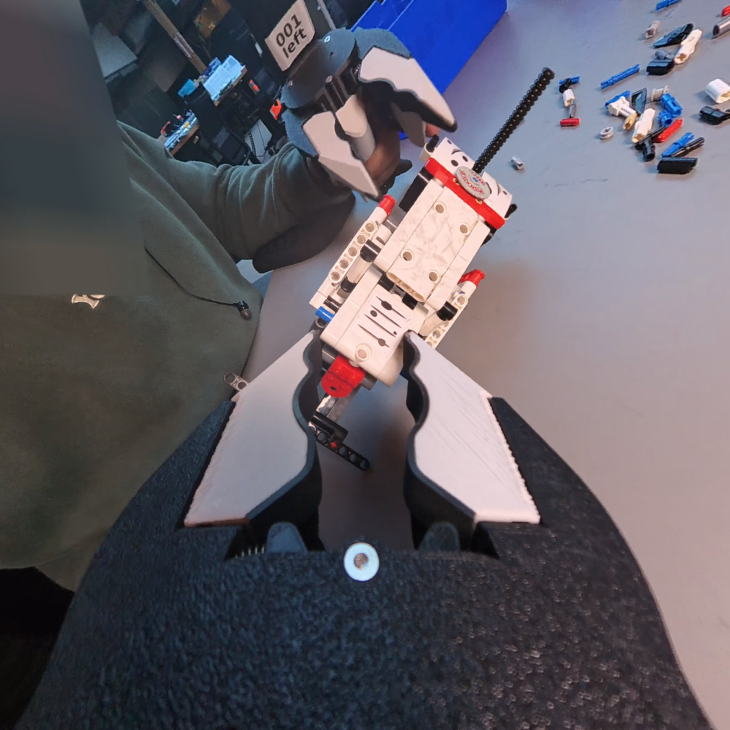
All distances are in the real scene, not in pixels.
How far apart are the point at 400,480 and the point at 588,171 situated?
251mm

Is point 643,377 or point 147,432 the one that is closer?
point 643,377

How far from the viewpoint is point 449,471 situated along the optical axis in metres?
0.07

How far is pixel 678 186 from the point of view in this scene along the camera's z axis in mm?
177

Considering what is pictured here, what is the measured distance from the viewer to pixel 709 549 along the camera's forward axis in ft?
0.35

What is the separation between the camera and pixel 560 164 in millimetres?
237

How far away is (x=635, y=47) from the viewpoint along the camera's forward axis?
256mm

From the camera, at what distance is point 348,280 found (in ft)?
0.50

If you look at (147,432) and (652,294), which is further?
(147,432)

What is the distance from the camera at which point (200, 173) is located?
0.40m

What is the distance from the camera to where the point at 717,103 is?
18.9cm

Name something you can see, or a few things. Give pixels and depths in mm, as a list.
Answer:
- half-built white truck (414, 268): 145 mm

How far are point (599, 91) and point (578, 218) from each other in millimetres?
150

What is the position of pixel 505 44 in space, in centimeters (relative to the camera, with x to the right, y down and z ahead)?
(18.1, -41.2, 39.4)

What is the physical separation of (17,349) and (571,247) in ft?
1.28

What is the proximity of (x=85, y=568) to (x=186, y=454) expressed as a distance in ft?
0.99

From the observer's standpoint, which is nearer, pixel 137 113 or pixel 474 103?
pixel 474 103

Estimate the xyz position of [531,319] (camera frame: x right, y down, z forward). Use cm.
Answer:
(10.1, -2.7, 18.5)
